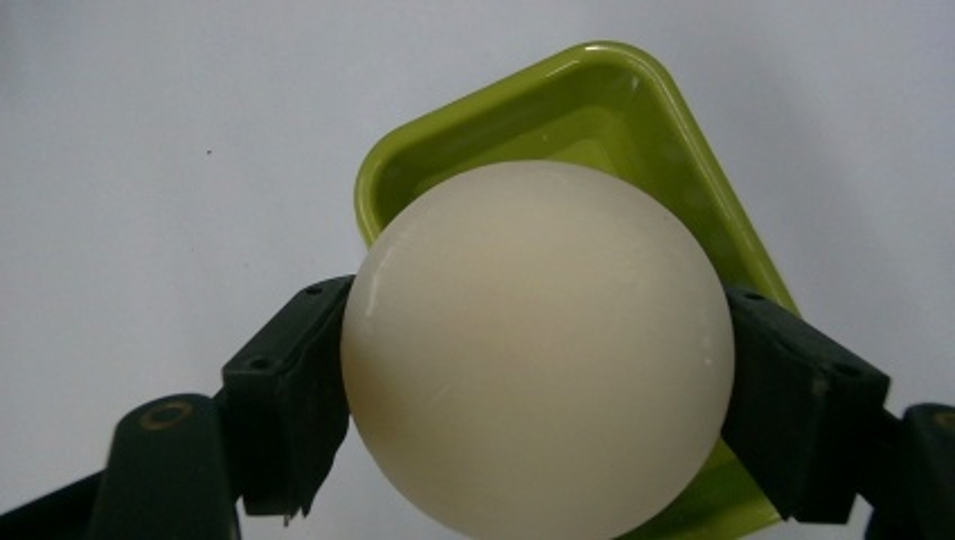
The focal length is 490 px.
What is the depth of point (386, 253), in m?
0.078
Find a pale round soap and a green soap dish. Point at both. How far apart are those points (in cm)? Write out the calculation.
Pale round soap: at (539, 331), depth ≈ 7.3 cm
Green soap dish: at (588, 109), depth ≈ 14.6 cm
Offset in the image plane ≈ 6.2 cm
Depth offset = 14.6 - 7.3 = 7.3 cm
Straight-line distance = √(offset in the image plane² + depth offset²) = √(6.2² + 7.3²) = 9.6 cm
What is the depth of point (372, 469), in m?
0.159
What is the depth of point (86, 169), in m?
0.188
